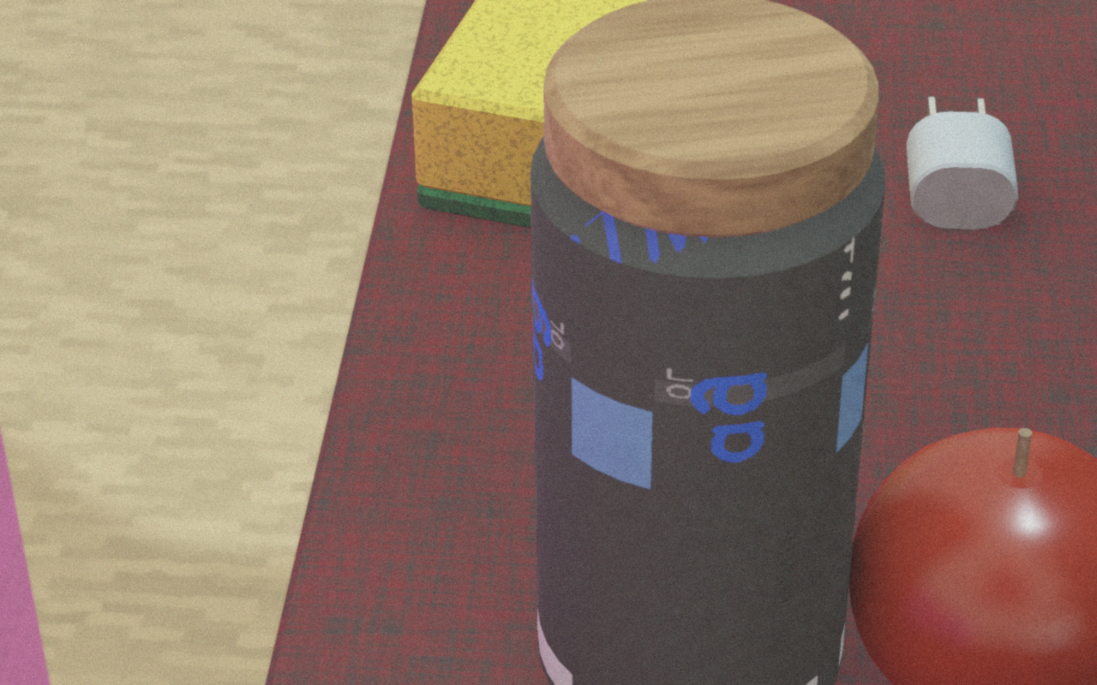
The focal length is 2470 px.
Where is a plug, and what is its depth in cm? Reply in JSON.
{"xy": [962, 169], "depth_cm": 61.1}
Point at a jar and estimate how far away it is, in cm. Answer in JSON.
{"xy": [701, 342], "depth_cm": 41.5}
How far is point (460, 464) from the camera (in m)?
0.56
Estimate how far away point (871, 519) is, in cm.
47.9
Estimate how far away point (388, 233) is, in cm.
62.4
